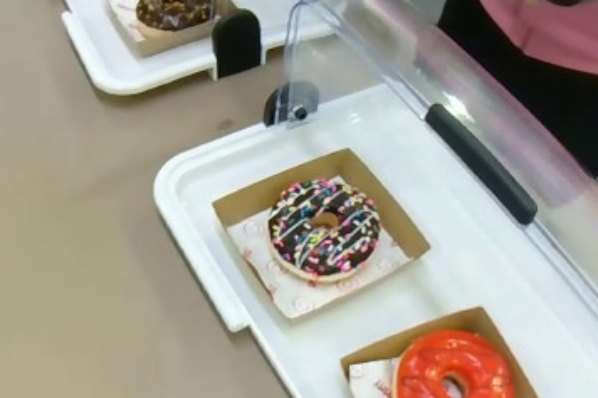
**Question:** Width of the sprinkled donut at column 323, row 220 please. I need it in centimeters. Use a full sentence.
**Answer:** Side to side, the width of the sprinkled donut at column 323, row 220 is about 9.1cm.

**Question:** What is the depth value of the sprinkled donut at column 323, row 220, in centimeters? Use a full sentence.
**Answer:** Relative to the camera, the sprinkled donut at column 323, row 220 sits at a depth of 50.1cm.

